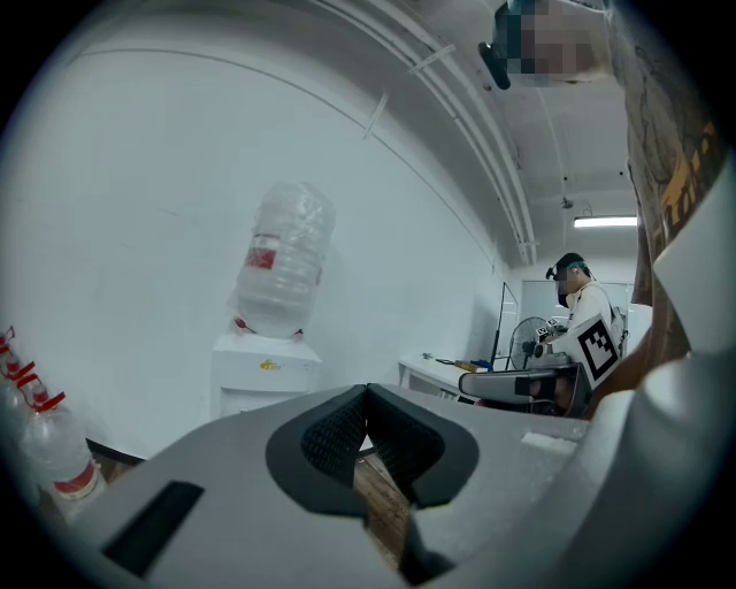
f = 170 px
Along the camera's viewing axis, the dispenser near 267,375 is 0.400 m out.
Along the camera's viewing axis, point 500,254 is 2.760 m out.
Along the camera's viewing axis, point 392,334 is 1.083 m out.
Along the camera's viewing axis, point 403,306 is 1.131 m out.
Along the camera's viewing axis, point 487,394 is 0.152 m out.
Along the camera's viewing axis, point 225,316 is 0.558 m out.
